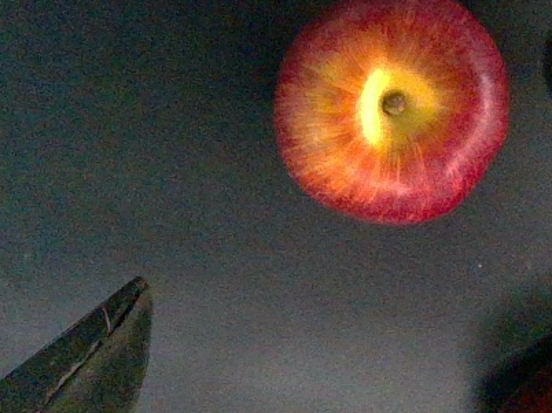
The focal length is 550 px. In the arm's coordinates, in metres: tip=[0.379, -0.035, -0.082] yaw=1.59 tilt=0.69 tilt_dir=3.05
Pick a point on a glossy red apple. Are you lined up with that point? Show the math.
Glossy red apple: pixel (390, 117)
Where the gripper would land if it went straight down: (318, 281)
Offset right in the picture: about 0.016 m
Offset up in the picture: about 0.052 m
Picture right, in the arm's axes = (cos(yaw), sin(yaw)) = (cos(1.59), sin(1.59)) = (-0.019, 1.000)
Picture up, in the arm's axes = (-sin(yaw), cos(yaw)) = (-1.000, -0.019)
Move = offset right * picture right + offset up * picture up = 0.016 * (-0.019, 1.000) + 0.052 * (-1.000, -0.019) = (-0.052, 0.015) m
New position = tip + move = (0.379, -0.035) + (-0.052, 0.015) = (0.327, -0.020) m
Distance to move = sqrt((-0.052)^2 + 0.015^2) = 0.054 m
Lined up (within 0.02 m)? 0.054 >= 0.02, so no
